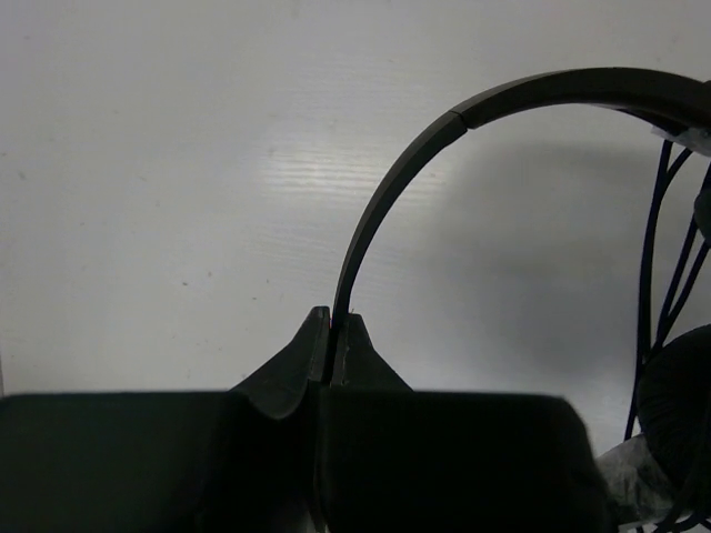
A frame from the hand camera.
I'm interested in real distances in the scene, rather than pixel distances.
As the crow flies, the spot at (179, 299) to the spot at (92, 118) is 16.4 cm.
Looking through the camera, the spot at (179, 299) is about 36.4 cm away.
Seen from the camera, the spot at (370, 209) lies at a depth of 12.0 cm.
Between the spot at (92, 118) and the spot at (583, 217), the nearer to the camera turns out to be the spot at (583, 217).
Comparing the spot at (677, 61) with the spot at (22, 324), the object at greater depth is the spot at (22, 324).
The camera is separated from the spot at (152, 252) by 36.2 cm.
